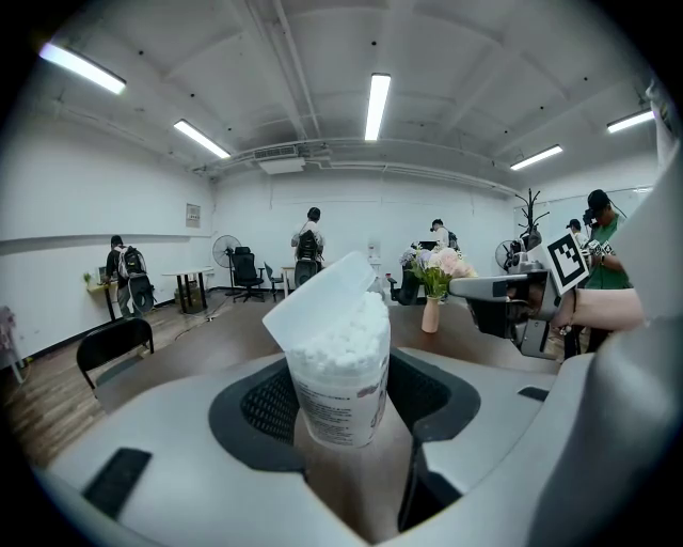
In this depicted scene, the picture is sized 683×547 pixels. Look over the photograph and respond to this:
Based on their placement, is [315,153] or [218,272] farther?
[218,272]

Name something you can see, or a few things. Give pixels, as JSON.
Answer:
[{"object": "white swabs", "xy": [347, 337]}, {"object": "cotton swab container", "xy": [344, 379]}]

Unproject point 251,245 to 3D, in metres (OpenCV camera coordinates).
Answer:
(-2.132, -0.608, 3.446)

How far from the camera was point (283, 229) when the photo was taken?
3.409m

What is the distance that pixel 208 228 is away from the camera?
325.7cm

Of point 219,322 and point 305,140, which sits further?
point 305,140

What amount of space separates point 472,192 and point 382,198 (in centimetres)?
242.4

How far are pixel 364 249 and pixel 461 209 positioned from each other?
2608 mm

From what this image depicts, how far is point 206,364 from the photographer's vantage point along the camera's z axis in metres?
0.323

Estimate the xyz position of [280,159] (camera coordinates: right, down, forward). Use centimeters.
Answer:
(-121.1, -215.6, 264.2)

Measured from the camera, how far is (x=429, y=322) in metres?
0.501

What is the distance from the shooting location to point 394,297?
202.5 cm

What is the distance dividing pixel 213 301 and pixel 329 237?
8.969 ft

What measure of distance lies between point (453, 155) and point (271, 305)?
15.034 feet

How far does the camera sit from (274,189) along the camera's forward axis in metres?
3.315

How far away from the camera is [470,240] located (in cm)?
328.7

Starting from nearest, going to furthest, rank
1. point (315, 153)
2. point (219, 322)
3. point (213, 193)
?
1. point (219, 322)
2. point (315, 153)
3. point (213, 193)

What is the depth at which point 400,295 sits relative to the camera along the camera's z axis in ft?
6.088
